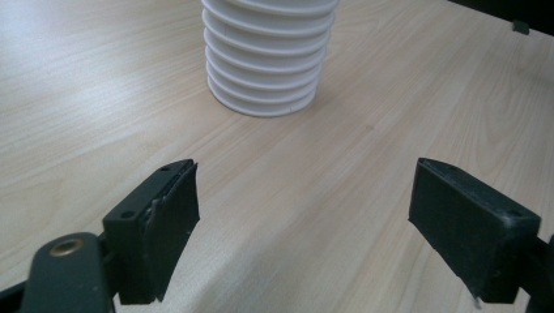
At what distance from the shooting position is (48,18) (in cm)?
25.6

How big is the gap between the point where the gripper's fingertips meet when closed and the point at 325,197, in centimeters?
5.8

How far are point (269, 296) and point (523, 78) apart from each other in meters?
0.354

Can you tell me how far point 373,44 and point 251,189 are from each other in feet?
0.772

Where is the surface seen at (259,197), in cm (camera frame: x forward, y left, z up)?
(16.0, 1.0, -2.3)

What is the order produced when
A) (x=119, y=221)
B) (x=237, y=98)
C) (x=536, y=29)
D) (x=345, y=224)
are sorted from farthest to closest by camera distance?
1. (x=536, y=29)
2. (x=237, y=98)
3. (x=345, y=224)
4. (x=119, y=221)

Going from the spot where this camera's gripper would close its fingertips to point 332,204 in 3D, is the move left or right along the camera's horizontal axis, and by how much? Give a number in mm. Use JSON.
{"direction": "right", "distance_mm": 22}

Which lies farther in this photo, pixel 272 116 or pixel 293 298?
pixel 272 116

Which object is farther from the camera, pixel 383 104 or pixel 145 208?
pixel 383 104

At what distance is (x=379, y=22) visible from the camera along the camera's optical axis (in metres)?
0.352

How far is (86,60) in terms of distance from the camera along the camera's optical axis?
222 mm

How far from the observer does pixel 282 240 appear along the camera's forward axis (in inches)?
5.72

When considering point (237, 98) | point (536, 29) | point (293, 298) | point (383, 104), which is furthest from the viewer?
point (536, 29)

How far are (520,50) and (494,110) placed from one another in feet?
0.582

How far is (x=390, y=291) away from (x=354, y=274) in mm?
18

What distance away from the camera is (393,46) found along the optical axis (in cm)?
31.3

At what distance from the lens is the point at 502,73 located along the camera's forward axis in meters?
0.305

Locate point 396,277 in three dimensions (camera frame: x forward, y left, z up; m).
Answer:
(0.140, -0.059, -0.060)

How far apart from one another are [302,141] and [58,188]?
0.143 metres

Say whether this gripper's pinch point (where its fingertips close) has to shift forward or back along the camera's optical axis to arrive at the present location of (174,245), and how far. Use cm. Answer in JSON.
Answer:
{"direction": "back", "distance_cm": 3.5}

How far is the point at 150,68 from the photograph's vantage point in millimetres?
227

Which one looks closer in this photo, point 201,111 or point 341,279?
point 341,279

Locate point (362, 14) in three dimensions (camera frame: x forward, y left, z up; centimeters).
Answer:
(36.2, -10.9, 18.2)

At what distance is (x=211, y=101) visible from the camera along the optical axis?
21.0cm

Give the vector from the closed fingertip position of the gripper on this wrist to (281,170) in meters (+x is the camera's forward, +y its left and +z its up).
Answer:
(0.062, 0.007, -0.001)

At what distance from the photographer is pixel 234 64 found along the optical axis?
176 mm

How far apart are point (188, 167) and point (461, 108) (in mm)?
251
